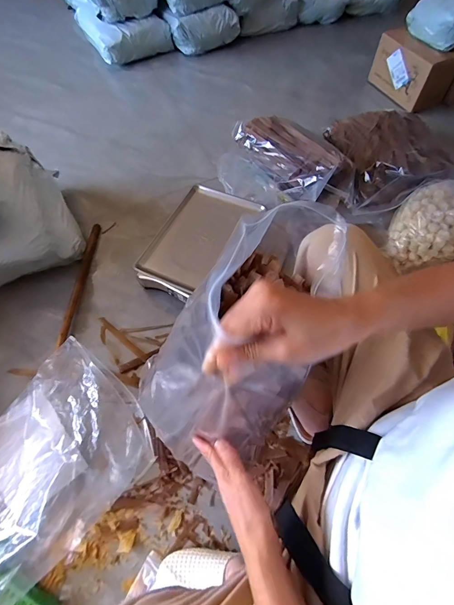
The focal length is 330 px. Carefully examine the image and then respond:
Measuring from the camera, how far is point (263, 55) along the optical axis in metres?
1.378

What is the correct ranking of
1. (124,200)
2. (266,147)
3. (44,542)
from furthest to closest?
(124,200) > (266,147) > (44,542)

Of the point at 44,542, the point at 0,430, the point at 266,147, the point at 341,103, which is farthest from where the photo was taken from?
the point at 341,103

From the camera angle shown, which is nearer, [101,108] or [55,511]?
[55,511]

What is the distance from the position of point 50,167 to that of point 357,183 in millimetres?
1068

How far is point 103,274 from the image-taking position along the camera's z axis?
3.193 feet

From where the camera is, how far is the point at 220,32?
1.381 meters

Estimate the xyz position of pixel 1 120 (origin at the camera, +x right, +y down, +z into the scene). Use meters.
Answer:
(-0.904, -0.739, 1.309)

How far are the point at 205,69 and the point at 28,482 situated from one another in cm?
157.4

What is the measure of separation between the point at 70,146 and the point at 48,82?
511mm

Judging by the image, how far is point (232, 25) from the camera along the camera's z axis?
54.20 inches

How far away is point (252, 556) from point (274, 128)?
1012mm

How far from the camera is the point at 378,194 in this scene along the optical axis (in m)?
0.926

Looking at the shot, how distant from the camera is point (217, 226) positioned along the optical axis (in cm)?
89.9

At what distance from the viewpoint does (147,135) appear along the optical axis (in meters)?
1.254

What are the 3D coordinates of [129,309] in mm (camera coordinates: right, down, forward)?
(-261, 12, 915)

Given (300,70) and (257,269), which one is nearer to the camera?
(257,269)

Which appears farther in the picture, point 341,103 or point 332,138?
point 341,103

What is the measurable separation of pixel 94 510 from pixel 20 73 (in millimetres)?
1770

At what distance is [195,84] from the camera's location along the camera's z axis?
1346mm

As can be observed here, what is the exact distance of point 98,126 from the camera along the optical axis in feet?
4.160

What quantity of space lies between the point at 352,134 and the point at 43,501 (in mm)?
1253

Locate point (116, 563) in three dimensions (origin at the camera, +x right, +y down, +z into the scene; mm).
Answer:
(-204, 483, 681)
